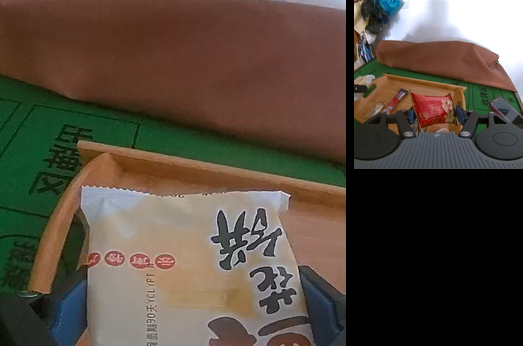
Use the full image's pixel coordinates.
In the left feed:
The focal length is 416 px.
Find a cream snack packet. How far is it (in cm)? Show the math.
Location: (189, 284)
Opposite edges: (87, 286), (301, 286)
Span in pixels = 301 - 87 = 214 px
True span: about 7.0 cm
Distance = focal length * true span / span in pixels = 416 * 7.0 / 214 = 13.6 cm
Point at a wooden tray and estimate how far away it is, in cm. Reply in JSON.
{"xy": [256, 178], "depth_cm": 35.7}
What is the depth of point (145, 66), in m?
0.432
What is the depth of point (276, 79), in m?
0.458
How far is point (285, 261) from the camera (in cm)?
13.8
